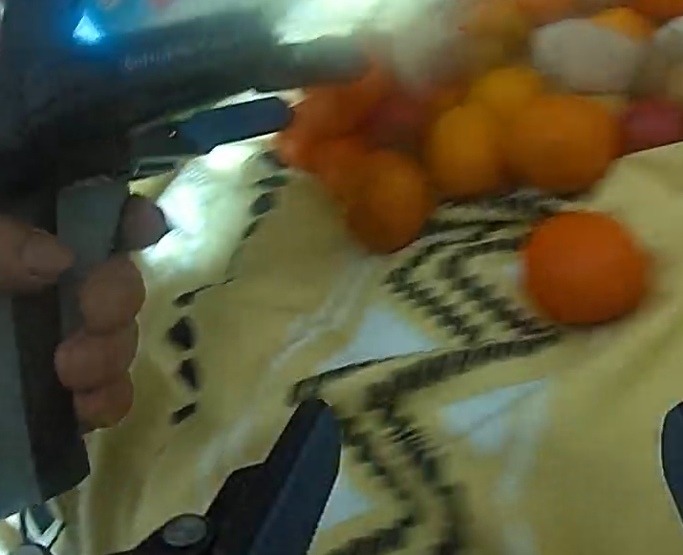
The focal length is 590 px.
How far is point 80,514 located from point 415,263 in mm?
191

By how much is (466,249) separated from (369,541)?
0.372 feet

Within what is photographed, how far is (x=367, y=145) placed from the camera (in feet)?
0.84

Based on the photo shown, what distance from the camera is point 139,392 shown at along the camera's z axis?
26.2 cm

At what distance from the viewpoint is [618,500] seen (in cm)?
12.0

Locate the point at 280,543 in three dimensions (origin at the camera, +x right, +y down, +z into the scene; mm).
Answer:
(-11, 41, 86)

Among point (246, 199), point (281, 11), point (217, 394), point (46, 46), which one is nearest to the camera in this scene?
point (46, 46)

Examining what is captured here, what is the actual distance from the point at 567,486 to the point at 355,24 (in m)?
0.35

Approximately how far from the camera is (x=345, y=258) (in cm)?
25.2

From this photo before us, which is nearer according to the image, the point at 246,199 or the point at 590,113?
the point at 590,113

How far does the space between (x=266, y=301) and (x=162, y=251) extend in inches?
4.91

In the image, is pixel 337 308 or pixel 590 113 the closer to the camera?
pixel 590 113

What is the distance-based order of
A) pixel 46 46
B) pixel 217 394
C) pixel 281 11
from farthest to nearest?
pixel 281 11 > pixel 217 394 > pixel 46 46

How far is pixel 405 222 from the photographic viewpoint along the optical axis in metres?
0.23

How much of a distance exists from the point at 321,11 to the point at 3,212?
34.7 centimetres

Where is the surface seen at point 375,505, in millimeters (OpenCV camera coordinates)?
(7, 62, 152)

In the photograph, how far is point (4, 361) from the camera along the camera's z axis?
6.32 inches

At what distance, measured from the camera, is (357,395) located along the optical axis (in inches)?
6.57

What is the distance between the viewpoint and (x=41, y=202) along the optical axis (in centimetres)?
16.1

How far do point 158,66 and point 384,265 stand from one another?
4.66 inches

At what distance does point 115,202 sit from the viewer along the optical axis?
179 millimetres

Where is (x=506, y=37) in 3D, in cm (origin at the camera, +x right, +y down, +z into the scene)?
(7.4, -11.5, 25.5)

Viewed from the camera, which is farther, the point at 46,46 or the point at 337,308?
the point at 337,308
